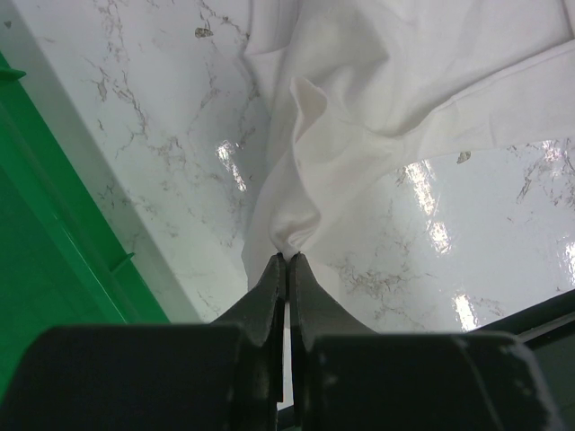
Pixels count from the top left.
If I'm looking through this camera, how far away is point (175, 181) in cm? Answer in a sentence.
Seen from the camera, point (175, 181) lies at a depth of 23.7 cm.
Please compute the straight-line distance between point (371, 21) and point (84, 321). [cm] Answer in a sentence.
A straight line from point (371, 21) to point (84, 321) would be 27.6 cm long.
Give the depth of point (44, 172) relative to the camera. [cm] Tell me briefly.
The image puts point (44, 172) at a depth of 18.0 cm.
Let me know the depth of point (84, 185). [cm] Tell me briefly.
Along the camera's viewing axis, point (84, 185) is 23.1 cm out.
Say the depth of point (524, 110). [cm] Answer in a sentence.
In this image, the depth of point (524, 110) is roughly 23.6 cm.
